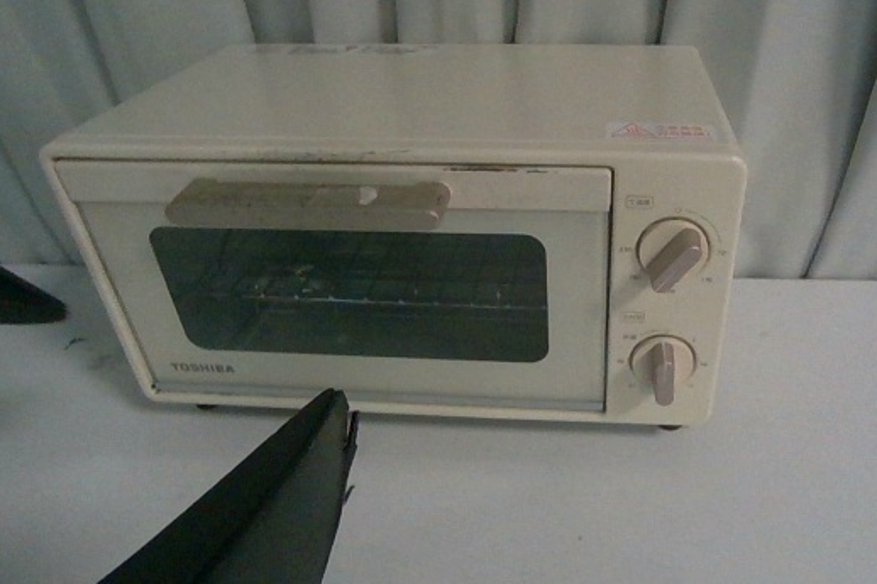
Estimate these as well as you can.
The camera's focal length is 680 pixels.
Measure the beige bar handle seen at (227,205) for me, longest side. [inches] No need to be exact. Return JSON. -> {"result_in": 5}
